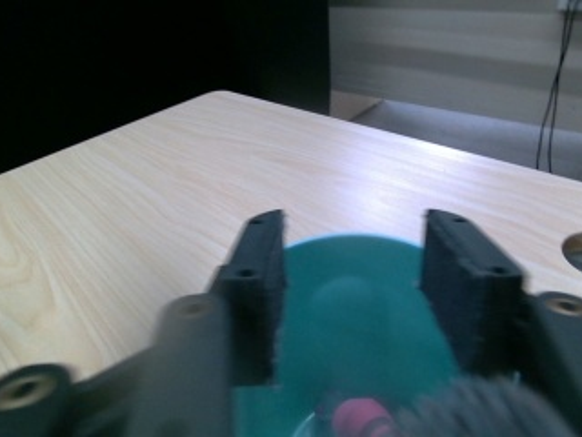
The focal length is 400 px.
Input: Estimate how far from the lens point (11, 215) is. (Unit: centimetres) Format: JSON
Output: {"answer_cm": 40.1}
Input: Depth estimate for point (280, 40), please. (Unit: centimetres) Format: JSON
Output: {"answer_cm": 108.4}
Input: Depth of the cup seen at (353, 319) from the viewer? (Unit: centimetres) Format: JSON
Output: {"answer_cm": 15.5}
Input: From where this photo was taken, how far away is point (386, 141)? (Unit: centimetres) Format: JSON
Output: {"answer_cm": 41.7}
Input: In this photo, does point (188, 257) lie less than 14 centimetres from the point the shot was taken from? Format: JSON
Output: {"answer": false}
Input: depth from camera for point (51, 126)
(Unit: centimetres) Format: JSON
Output: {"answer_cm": 73.7}
Input: Which is further off, point (361, 30) or point (148, 237)? Format: JSON
Output: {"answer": "point (361, 30)"}
Input: Estimate the distance that separates point (280, 40) and the cup seen at (353, 319). (Unit: centimetres) Format: JSON
Output: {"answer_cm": 106.8}
